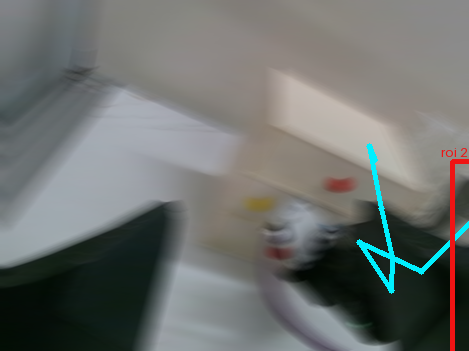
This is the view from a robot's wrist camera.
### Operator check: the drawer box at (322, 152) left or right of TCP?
Right.

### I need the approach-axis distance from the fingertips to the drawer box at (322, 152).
Around 0.200 m.

